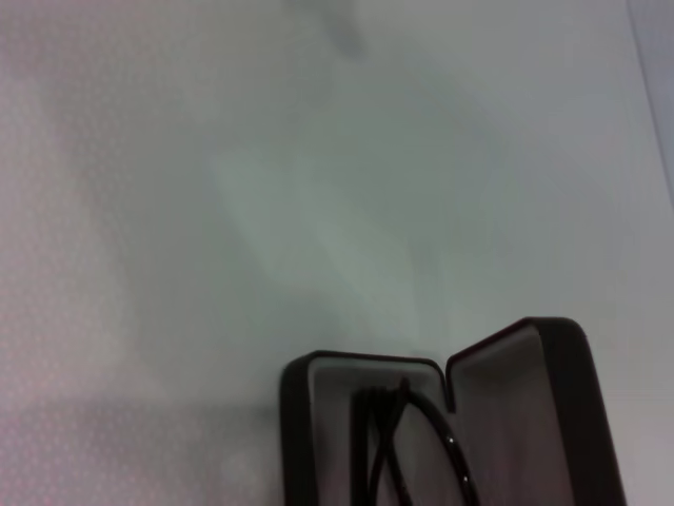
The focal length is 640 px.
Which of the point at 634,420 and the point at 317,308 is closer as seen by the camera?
the point at 317,308

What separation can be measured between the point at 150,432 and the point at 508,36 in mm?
311

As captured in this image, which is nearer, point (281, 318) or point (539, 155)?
point (281, 318)

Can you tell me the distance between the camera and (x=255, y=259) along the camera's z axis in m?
0.214

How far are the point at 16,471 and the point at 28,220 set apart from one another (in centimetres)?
6.4

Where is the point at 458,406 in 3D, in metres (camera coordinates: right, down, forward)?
(0.039, 0.052, 0.220)

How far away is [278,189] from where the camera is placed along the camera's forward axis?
0.231 metres

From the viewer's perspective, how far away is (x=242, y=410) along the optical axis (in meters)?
0.194

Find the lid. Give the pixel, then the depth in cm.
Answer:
[569, 412], 17.0 cm

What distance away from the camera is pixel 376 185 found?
26.5cm

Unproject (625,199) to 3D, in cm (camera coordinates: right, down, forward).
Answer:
(17.7, -3.5, 40.5)

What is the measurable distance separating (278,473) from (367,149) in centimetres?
13.7

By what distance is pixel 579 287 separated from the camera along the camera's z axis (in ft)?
1.106

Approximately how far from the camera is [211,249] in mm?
205

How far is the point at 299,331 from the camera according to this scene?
0.216m

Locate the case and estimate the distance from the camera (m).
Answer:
(300,423), 0.186 m

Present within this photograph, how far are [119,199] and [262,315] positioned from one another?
0.187ft

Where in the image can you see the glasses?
(452, 446)

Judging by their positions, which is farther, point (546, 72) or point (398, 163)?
point (546, 72)

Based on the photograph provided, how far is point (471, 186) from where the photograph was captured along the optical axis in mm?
306
